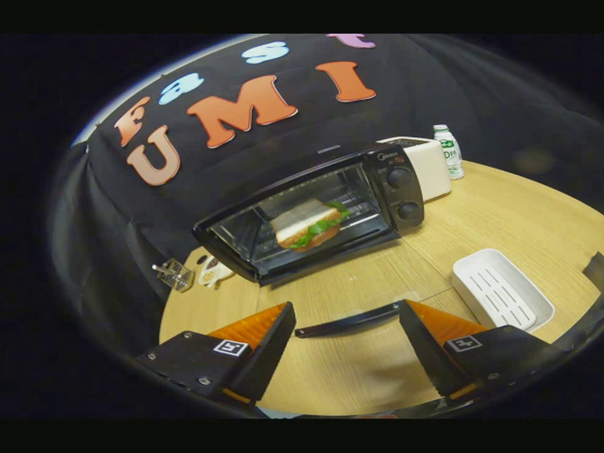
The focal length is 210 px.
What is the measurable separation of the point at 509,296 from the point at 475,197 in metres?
0.279

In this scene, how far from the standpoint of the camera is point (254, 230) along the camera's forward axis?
0.452 meters

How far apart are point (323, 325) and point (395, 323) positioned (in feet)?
0.314

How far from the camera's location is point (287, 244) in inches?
13.36

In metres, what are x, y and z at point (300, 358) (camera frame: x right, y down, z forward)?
(-0.014, 0.205, 0.229)

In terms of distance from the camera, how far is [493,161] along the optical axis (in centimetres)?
62.8

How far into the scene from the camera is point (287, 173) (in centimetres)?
31.3

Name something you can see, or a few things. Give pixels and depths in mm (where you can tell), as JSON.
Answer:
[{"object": "oven door", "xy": [346, 321], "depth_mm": 233}, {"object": "white appliance", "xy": [431, 165], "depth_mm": 339}, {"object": "white tray", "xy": [501, 290], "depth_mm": 147}, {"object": "black oven", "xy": [315, 211]}, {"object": "round wooden table", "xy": [504, 207], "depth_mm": 245}, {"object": "small clear container", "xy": [173, 274]}]

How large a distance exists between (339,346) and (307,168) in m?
0.276

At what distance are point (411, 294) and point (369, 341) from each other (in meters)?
0.093

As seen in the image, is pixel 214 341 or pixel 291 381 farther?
pixel 291 381

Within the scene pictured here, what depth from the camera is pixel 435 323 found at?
0.087 m

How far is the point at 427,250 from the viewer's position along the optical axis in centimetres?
28.6

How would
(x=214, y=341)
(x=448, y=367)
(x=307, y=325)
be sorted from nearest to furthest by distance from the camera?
(x=448, y=367) < (x=214, y=341) < (x=307, y=325)

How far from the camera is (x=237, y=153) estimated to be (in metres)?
0.697

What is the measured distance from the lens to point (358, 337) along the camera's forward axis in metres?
0.219

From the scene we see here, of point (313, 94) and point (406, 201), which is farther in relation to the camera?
point (313, 94)

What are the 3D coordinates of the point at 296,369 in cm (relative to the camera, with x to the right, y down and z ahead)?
(-2.2, 21.9, 21.5)
